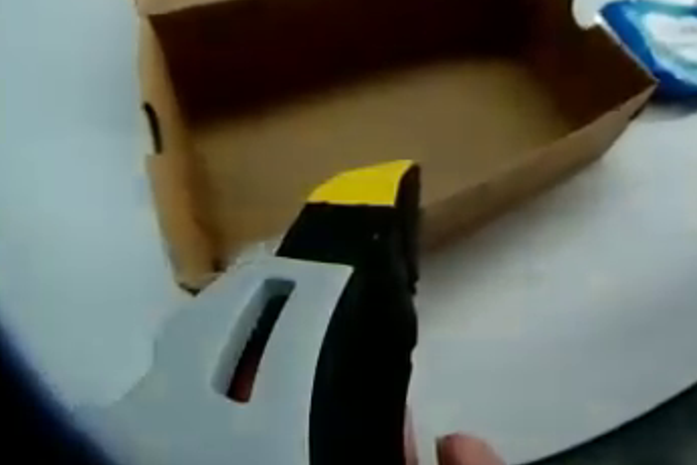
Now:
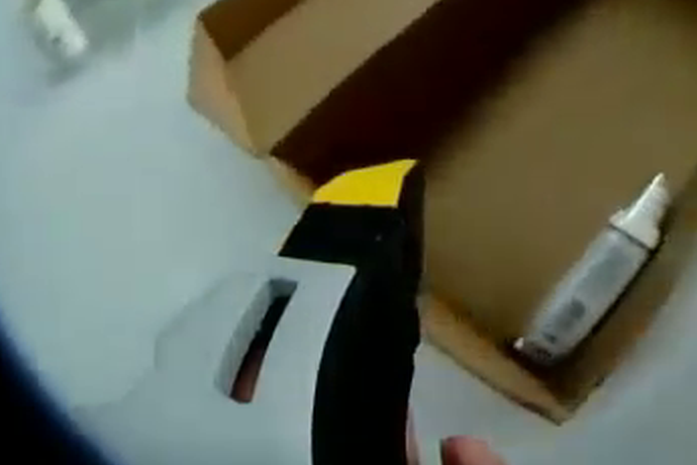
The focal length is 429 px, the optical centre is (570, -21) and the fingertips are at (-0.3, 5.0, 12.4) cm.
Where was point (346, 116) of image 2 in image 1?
[216, 32]
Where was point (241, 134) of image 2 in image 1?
[140, 2]
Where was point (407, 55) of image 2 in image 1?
[282, 16]
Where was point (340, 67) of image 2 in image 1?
out of view
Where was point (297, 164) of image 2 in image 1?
[162, 38]
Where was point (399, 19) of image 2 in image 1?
out of view
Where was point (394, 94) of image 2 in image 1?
[259, 39]
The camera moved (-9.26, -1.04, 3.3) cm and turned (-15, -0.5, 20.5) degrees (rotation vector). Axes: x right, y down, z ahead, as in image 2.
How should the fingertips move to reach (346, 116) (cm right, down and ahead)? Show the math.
Match in image 1: (216, 32)
Lens distortion: too large to triangulate
Depth by eye: about 17.1 cm
Right of the camera: about -10.3 cm
Down from the camera: about 6.3 cm
Offset = (right, down, depth) - fingertips = (-10.3, 6.3, 17.1) - (-0.3, 5.0, 12.4) = (-10.0, 1.3, 4.7) cm
Between the fingers? no
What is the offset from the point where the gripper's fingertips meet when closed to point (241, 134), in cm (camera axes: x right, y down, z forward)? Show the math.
Match in image 1: (140, 2)
Lens distortion: too large to triangulate
Depth by eye: about 13.5 cm
Right of the camera: about -14.2 cm
Down from the camera: about 6.7 cm
Offset = (right, down, depth) - fingertips = (-14.2, 6.7, 13.5) - (-0.3, 5.0, 12.4) = (-13.9, 1.7, 1.1) cm
Between the fingers? no
